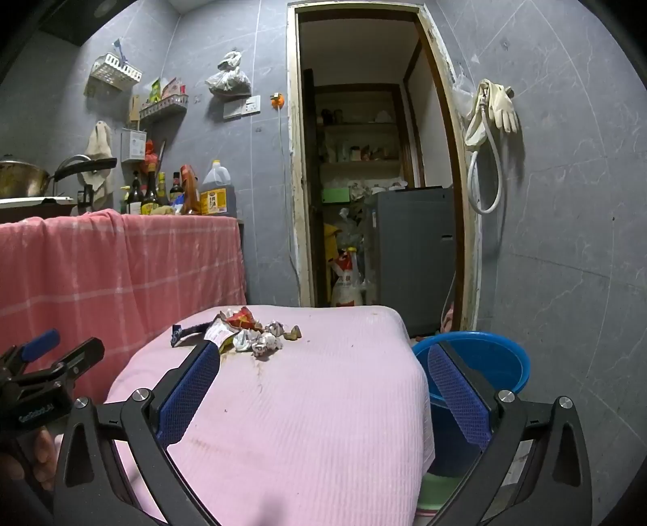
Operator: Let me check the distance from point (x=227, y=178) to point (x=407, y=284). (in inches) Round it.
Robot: 41
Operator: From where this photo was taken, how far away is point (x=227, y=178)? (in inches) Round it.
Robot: 34
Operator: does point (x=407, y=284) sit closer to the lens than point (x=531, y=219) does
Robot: no
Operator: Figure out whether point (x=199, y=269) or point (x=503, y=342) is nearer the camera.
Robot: point (x=503, y=342)
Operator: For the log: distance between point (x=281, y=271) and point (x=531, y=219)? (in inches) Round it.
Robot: 38
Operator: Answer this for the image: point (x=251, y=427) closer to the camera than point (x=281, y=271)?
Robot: yes
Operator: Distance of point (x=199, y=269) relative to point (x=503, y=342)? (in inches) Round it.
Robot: 31
